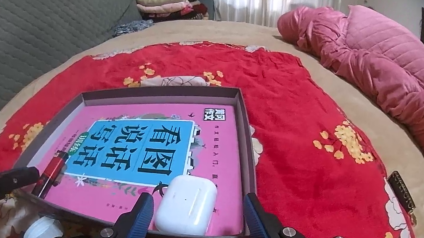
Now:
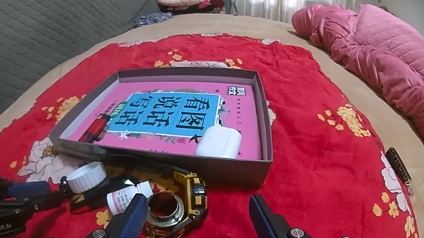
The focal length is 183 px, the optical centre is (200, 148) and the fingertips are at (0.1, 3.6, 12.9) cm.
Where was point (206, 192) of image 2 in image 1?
out of view
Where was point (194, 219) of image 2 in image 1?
out of view
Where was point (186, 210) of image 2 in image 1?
out of view
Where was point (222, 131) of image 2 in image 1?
[192, 183]
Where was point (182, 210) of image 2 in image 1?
out of view
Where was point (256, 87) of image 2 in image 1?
[238, 108]
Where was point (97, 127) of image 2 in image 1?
[53, 169]
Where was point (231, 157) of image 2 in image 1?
[199, 229]
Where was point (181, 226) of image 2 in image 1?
out of view
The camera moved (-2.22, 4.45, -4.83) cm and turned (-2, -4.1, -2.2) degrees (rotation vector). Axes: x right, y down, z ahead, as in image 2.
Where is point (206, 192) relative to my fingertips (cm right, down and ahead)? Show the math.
Same point in image 1: out of view, so can't triangulate
Depth ~ 15.2 cm
Right of the camera = (x - centre x) * depth / focal length = (206 - 200) * 15.2 / 183 = 0.5 cm
Down from the camera = (y - centre y) * depth / focal length = (192 - 148) * 15.2 / 183 = 3.7 cm
From the fingertips = (right, down, depth) - fingertips = (0.5, 3.7, 15.2) - (0.1, 3.6, 12.9) = (0.4, 0.1, 2.3) cm
Between the fingers? no
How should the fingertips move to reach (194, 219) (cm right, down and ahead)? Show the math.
Same point in image 1: out of view, so can't triangulate
Depth ~ 13.9 cm
Right of the camera ~ -0.4 cm
Down from the camera ~ 5.6 cm
From the fingertips = (right, down, depth) - fingertips = (-0.4, 5.6, 13.9) - (0.1, 3.6, 12.9) = (-0.5, 2.0, 1.0) cm
Between the fingers? no
